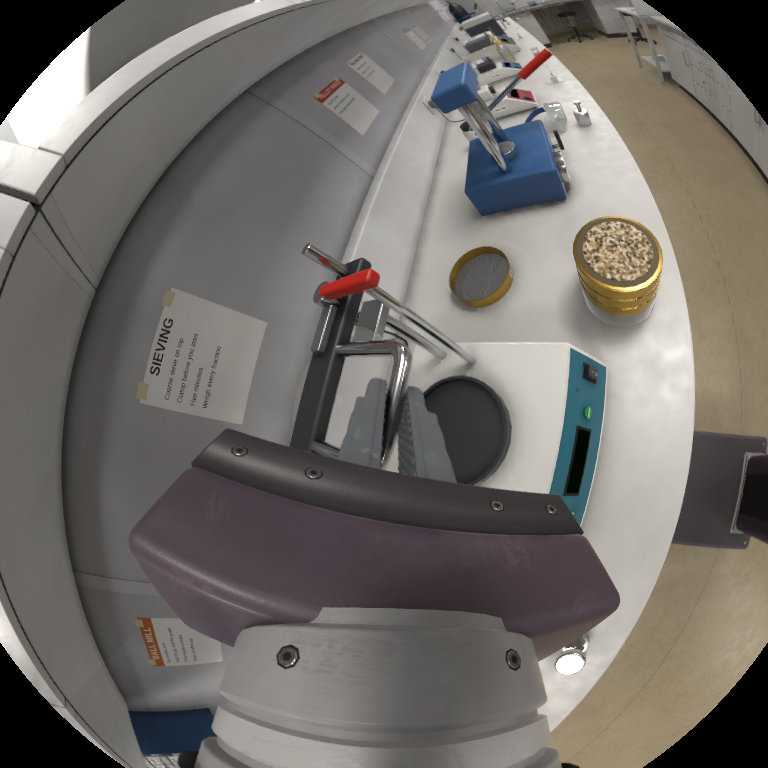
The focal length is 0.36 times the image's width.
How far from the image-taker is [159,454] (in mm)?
377

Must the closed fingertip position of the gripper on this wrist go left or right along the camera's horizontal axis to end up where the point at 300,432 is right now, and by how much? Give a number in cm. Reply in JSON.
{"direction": "left", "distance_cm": 7.5}

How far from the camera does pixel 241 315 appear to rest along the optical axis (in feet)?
1.577

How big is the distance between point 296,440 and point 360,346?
0.320 feet

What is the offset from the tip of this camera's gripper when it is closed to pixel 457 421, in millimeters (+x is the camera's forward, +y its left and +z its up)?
(217, -104, -46)

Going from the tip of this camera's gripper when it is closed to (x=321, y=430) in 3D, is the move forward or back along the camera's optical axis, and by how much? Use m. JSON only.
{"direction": "forward", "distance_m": 0.031}

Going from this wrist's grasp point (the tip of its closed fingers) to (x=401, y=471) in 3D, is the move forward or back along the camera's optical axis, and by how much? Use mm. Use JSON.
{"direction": "back", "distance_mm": 65}

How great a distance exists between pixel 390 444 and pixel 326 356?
0.100 metres

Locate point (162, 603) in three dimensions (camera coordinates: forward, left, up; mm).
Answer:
(331, 483, -479)

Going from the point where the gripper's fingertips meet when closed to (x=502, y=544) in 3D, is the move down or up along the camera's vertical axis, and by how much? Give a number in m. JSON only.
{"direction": "down", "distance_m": 0.028}

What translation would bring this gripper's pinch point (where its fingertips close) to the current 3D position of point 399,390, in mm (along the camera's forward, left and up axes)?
(-19, -4, 6)

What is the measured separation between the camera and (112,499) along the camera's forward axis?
30.0cm

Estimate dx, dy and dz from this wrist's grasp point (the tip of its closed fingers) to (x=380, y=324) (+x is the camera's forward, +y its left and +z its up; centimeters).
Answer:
(13.5, 1.0, 7.9)

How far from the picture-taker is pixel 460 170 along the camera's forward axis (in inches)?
28.50

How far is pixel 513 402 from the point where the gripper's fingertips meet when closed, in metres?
0.252

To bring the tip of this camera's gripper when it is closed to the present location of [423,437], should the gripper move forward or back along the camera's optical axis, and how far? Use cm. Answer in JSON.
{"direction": "back", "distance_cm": 6.7}

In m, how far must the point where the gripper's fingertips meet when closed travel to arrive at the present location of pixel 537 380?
0.263

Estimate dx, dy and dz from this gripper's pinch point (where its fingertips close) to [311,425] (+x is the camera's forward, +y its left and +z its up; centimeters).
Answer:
(2.9, 6.3, -2.3)

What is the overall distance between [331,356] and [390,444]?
94 mm

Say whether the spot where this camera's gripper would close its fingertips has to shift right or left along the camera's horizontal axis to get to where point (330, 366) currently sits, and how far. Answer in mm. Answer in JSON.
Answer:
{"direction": "left", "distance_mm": 48}
